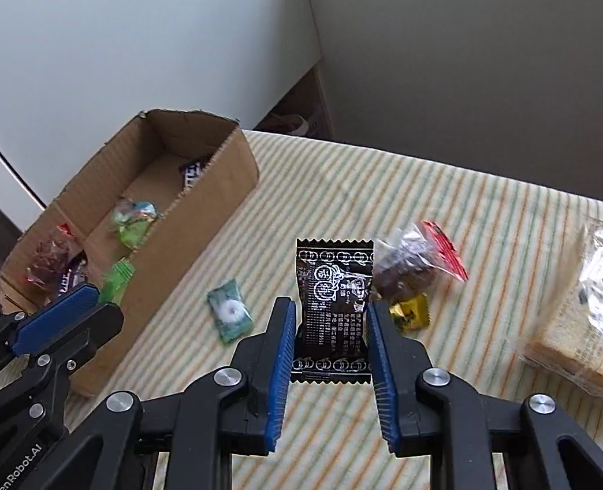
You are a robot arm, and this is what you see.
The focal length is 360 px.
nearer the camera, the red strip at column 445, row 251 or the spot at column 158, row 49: the red strip at column 445, row 251
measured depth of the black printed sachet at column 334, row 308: 11cm
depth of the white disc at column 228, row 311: 25cm
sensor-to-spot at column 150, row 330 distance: 26cm
